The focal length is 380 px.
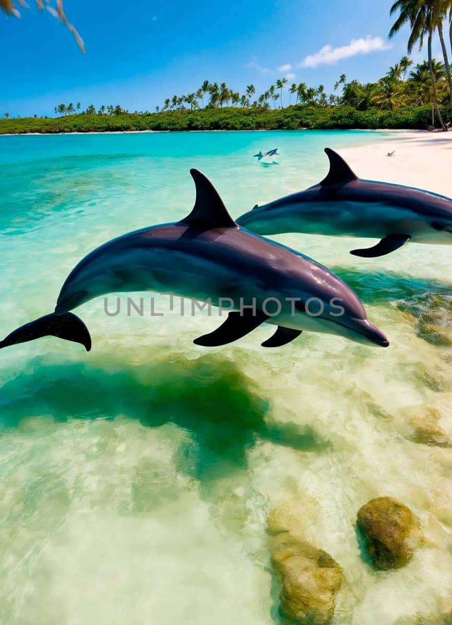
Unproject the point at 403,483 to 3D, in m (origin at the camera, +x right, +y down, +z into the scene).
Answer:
(1.35, 1.29, 2.92)

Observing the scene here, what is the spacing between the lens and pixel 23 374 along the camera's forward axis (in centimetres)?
463

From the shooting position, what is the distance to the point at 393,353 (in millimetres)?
4384

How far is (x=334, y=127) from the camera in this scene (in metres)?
57.2

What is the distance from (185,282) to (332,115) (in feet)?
222

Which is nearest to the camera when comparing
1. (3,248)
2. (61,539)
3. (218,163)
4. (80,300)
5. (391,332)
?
(61,539)

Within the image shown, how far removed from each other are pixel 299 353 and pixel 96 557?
2896 millimetres

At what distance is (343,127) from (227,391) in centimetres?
6145

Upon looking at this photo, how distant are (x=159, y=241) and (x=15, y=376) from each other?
9.00 feet

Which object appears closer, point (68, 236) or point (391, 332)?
point (391, 332)

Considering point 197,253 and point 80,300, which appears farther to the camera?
point 80,300

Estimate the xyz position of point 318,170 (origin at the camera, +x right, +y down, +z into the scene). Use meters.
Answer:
(4.13, -6.37, 16.77)

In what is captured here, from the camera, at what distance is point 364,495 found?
2.86 meters

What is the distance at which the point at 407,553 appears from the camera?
8.03 ft

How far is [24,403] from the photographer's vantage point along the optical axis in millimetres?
4144

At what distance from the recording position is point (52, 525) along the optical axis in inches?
112

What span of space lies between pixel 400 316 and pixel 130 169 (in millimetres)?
20876

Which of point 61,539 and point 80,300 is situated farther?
point 80,300

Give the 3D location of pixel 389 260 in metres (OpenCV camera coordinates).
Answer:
(3.10, -1.01, 7.19)

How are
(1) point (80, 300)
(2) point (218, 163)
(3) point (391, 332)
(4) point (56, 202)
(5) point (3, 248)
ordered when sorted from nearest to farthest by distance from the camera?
(1) point (80, 300) → (3) point (391, 332) → (5) point (3, 248) → (4) point (56, 202) → (2) point (218, 163)

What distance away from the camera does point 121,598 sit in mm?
2371

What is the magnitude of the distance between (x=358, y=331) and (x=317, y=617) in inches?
74.3

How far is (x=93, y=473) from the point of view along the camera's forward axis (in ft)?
10.6
